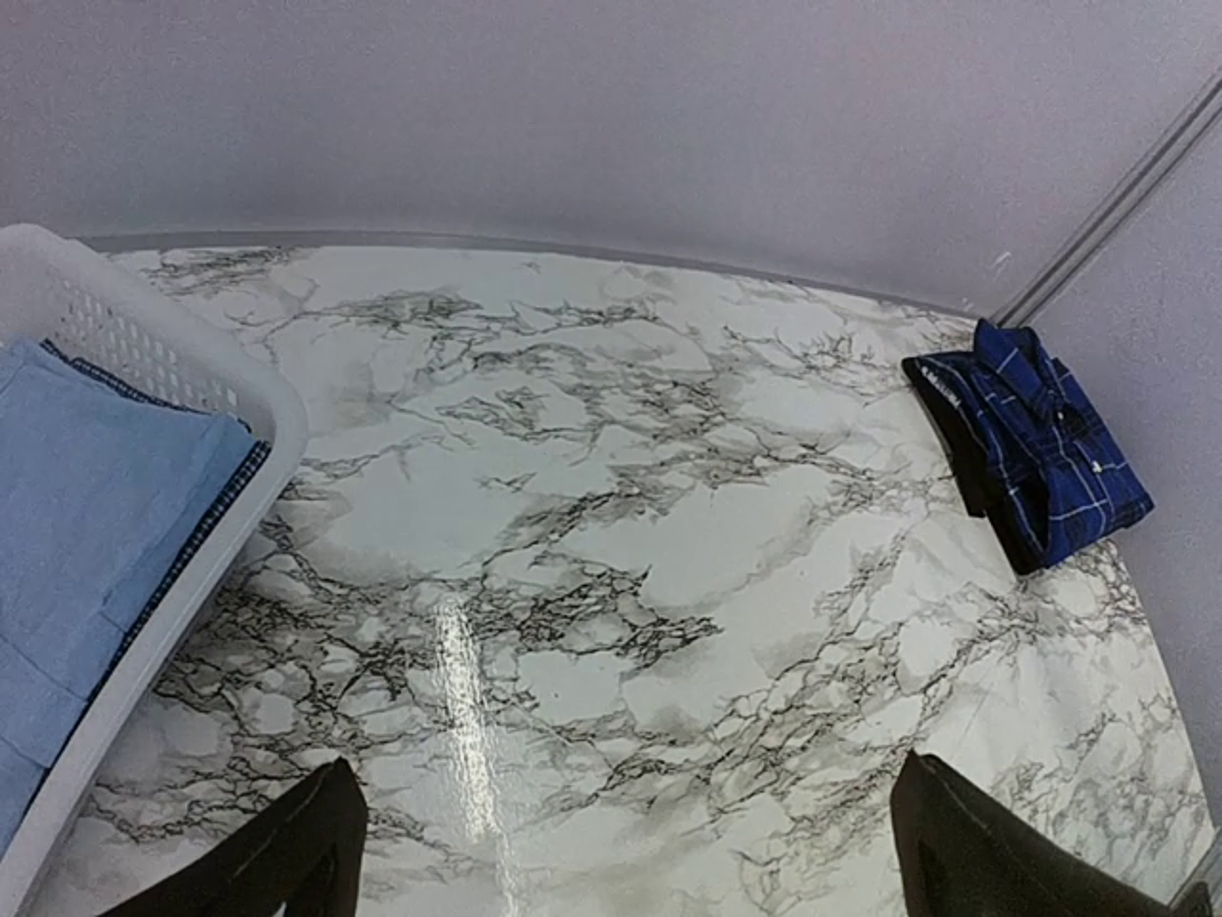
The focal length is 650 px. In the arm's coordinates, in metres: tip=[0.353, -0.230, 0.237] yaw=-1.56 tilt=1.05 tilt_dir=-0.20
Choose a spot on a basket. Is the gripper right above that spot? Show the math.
Basket: pixel (167, 342)
Going straight down, the gripper lands at: (469, 828)
Error right in the image ~ -0.178 m
Error up in the image ~ 0.178 m
Image right, in the arm's axes = (cos(yaw), sin(yaw)) = (cos(-1.56), sin(-1.56)) = (0.011, -1.000)
Image up, in the arm's axes = (-sin(yaw), cos(yaw)) = (1.000, 0.011)
Move = error right * image right + error up * image up = -0.178 * (0.011, -1.000) + 0.178 * (1.000, 0.011) = (0.176, 0.180) m
New position = tip + move = (0.353, -0.230) + (0.176, 0.180) = (0.529, -0.050) m
Length of the move = sqrt(0.176**2 + 0.180**2) = 0.252 m
Lined up (within 0.02 m)? 0.252 >= 0.02, so no
